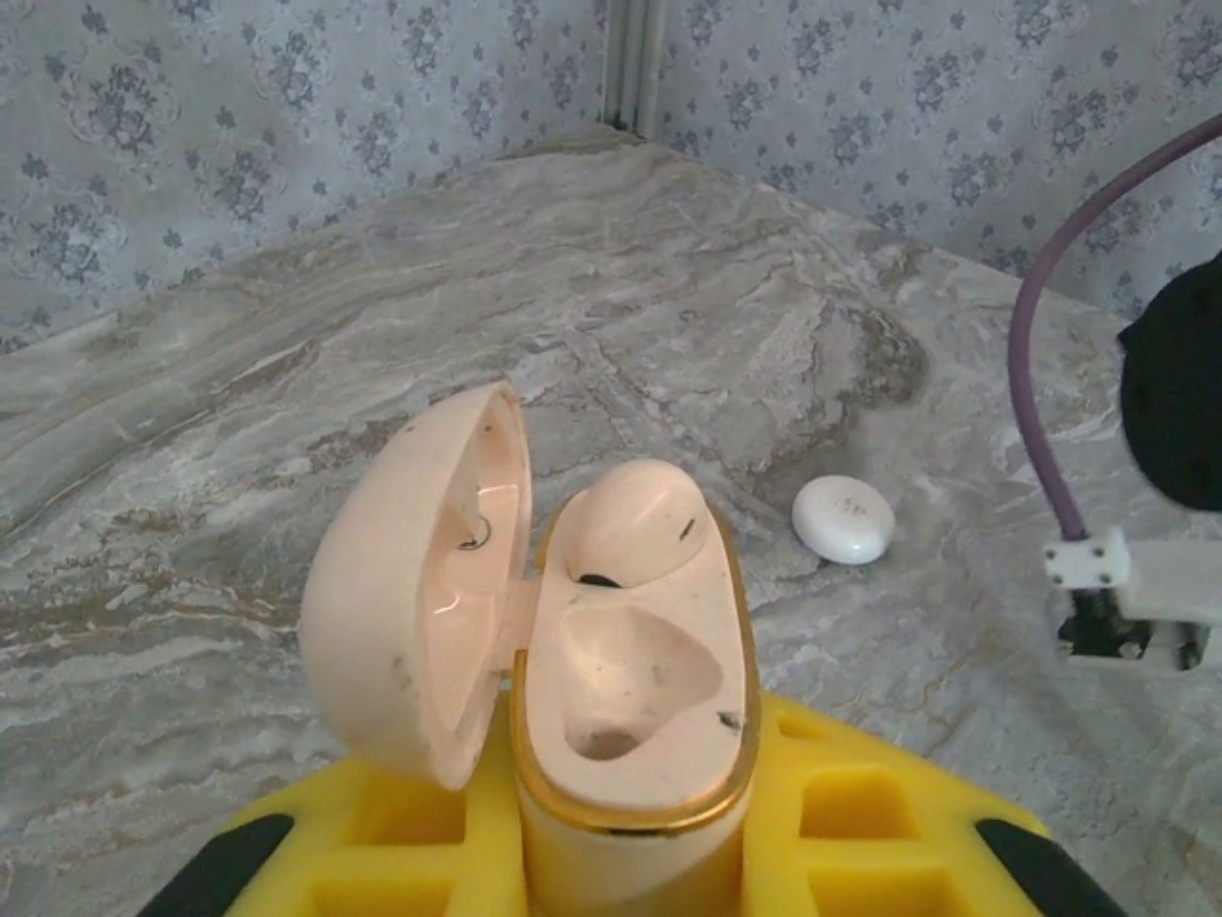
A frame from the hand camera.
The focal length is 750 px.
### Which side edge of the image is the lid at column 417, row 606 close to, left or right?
left

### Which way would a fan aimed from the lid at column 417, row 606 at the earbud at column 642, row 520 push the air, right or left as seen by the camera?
right

